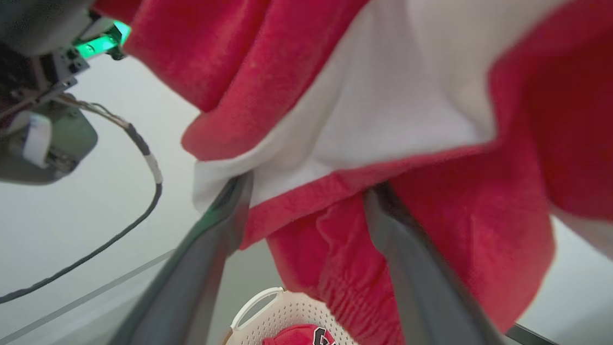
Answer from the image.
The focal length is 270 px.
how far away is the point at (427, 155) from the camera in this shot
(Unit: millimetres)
72
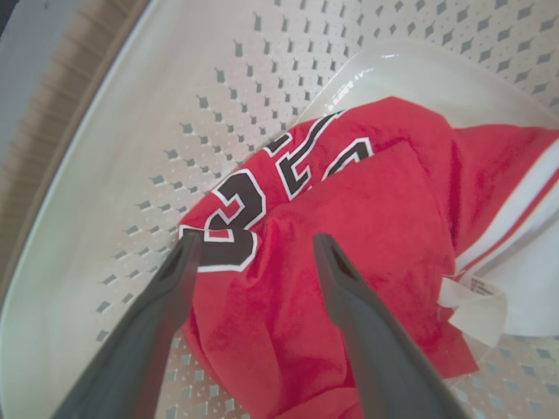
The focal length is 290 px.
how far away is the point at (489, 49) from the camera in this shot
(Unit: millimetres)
132
